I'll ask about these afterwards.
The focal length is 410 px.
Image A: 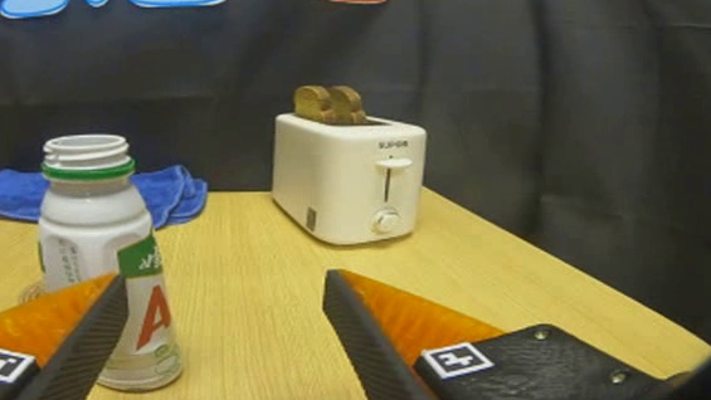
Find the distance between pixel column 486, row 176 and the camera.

0.828 m

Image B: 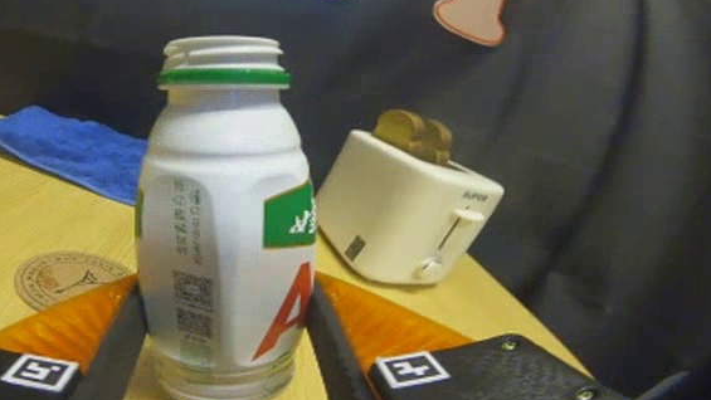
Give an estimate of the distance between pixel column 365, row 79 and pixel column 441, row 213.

0.277 m

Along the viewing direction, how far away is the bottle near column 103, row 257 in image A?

0.161 m

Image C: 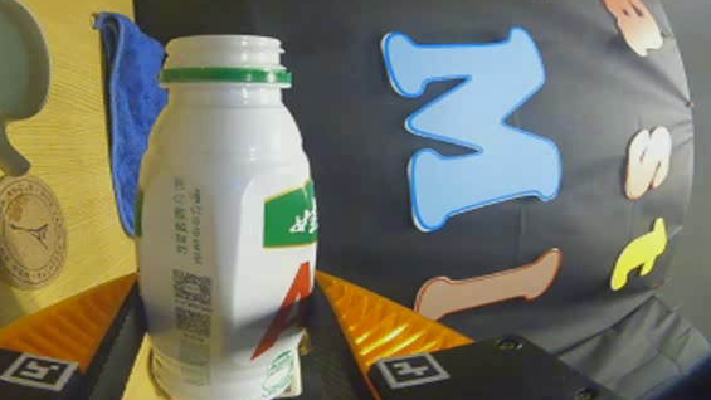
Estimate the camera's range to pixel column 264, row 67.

0.104 m

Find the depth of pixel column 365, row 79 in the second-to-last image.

0.573 m

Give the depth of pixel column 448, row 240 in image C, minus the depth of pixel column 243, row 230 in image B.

0.503 m

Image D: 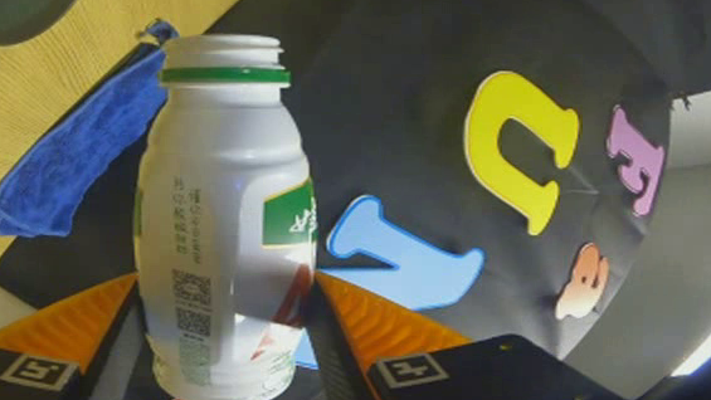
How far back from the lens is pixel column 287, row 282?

0.120 m

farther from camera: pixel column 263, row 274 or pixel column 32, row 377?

pixel column 263, row 274

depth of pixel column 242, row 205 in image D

0.103 m

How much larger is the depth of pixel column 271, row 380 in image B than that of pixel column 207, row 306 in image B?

0.025 m

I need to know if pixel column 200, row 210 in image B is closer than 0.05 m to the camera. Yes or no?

no

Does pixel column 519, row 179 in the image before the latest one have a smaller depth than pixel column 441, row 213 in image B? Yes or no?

no

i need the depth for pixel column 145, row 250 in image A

0.179 m

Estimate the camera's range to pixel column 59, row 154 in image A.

0.149 m

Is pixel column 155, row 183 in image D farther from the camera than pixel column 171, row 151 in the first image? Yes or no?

no

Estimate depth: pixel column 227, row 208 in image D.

0.101 m

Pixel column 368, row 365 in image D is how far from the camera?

0.092 m

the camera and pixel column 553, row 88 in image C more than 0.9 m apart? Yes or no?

no

